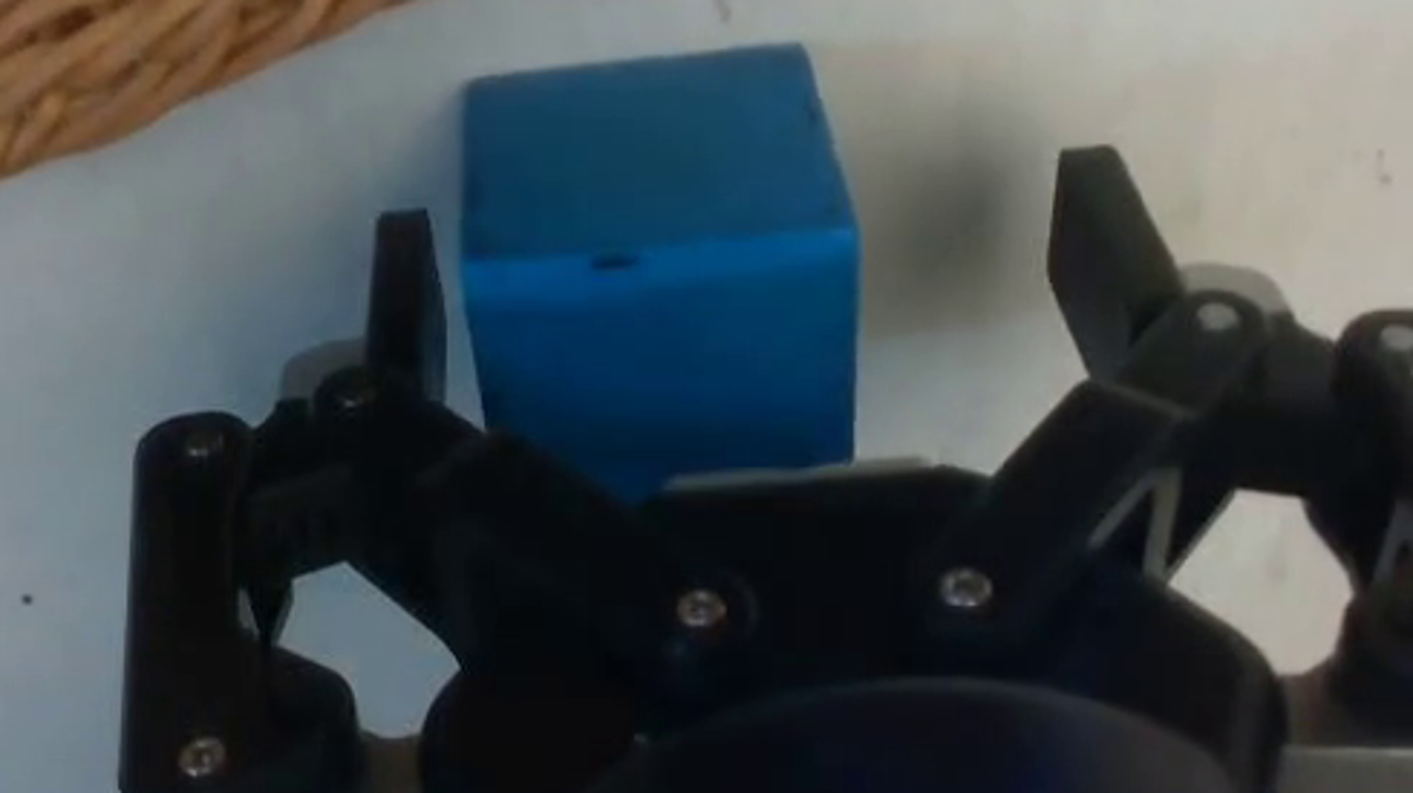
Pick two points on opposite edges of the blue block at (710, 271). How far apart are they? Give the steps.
Actual size ≈ 4.8 cm
Opposite edges: (468, 298), (858, 255)
Size in pixels = √((858 − 468)² + (298 − 255)²) = 392 px
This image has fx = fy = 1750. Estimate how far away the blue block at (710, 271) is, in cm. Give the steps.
Distance = focal length × actual size / size in pixels = 1750 × 4.8 / 392 = 21.4 cm
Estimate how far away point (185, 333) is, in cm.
28.8
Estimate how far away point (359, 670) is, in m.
0.34
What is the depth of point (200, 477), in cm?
17.2
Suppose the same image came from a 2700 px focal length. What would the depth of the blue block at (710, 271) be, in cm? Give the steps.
Distance = focal length × actual size / size in pixels = 2700 × 4.8 / 392 = 33.1 cm
